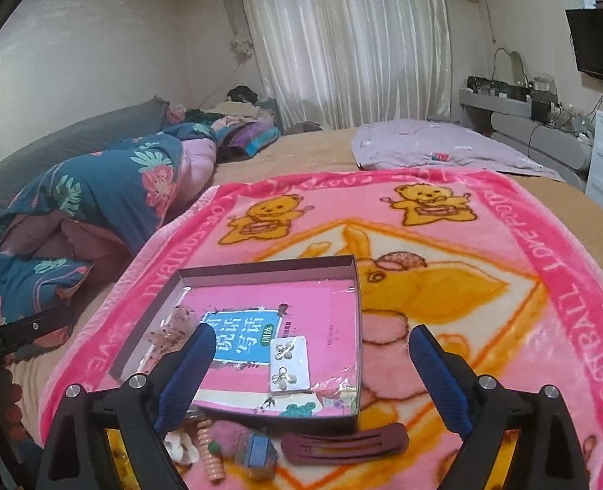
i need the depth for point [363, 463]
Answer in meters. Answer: 0.156 m.
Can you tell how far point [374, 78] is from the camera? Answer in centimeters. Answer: 215.9 cm.
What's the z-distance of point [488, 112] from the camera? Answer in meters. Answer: 1.757 m.
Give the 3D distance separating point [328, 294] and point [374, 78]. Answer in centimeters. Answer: 262.2 cm.
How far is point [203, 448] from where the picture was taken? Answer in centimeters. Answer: 17.3 cm.
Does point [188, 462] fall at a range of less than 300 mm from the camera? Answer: Yes.
